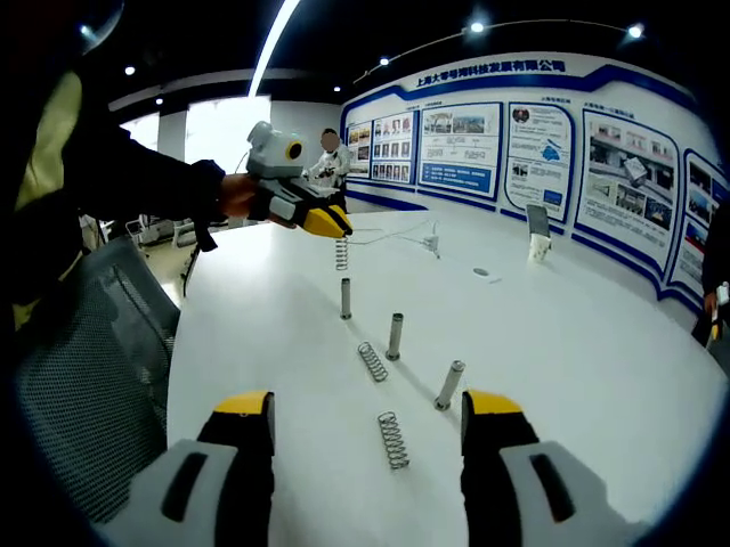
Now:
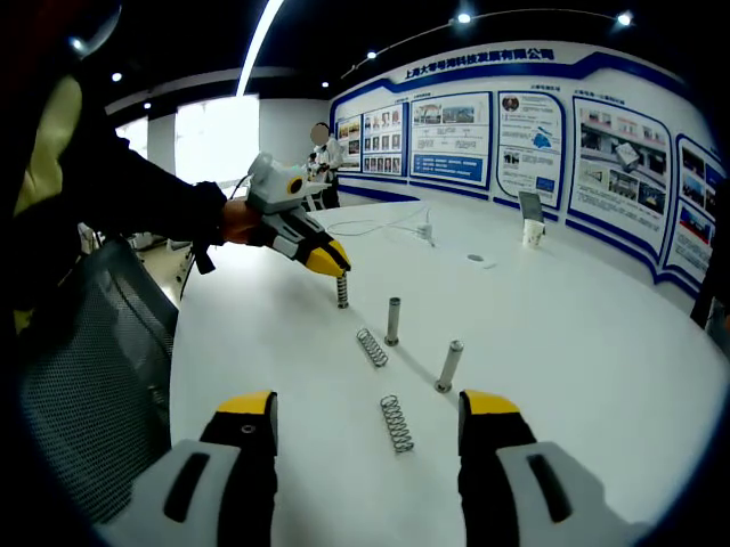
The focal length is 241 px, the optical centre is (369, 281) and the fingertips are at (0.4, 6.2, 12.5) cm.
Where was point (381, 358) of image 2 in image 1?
[381, 373]
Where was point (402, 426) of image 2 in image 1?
[398, 443]
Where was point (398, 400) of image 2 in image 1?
[396, 417]
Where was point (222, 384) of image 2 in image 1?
[221, 387]
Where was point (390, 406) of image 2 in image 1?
[388, 422]
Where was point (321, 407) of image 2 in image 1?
[319, 418]
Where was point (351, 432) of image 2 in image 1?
[348, 446]
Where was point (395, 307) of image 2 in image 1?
[397, 322]
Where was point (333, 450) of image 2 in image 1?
[330, 462]
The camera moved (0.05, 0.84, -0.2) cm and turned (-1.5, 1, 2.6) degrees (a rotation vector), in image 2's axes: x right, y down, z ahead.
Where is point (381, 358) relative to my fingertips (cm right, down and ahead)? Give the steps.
In image 1: (381, 373)
Lens distortion: small
With the camera's turn undone = (381, 373) rotated by (1.5, -1, -2.6) degrees = (381, 365)
Disparity in y = 365 - 358 = 7 px, too small to triangulate
Estimated depth ~ 24.1 cm
Right of the camera ~ 1.2 cm
Down from the camera ~ 8.0 cm
From the fingertips = (right, down, depth) - fingertips = (1.2, 8.0, 24.1) - (0.4, 6.2, 12.5) = (0.8, 1.8, 11.6) cm
Would the fingertips close on that exact spot? no
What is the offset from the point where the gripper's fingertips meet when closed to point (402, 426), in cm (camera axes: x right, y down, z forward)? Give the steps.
In image 1: (398, 443)
Lens distortion: too large to triangulate
Estimated depth ~ 16.5 cm
Right of the camera ~ 2.6 cm
Down from the camera ~ 11.5 cm
From the fingertips = (right, down, depth) - fingertips = (2.6, 11.5, 16.5) - (0.4, 6.2, 12.5) = (2.2, 5.3, 4.0) cm
Would the fingertips close on that exact spot? no
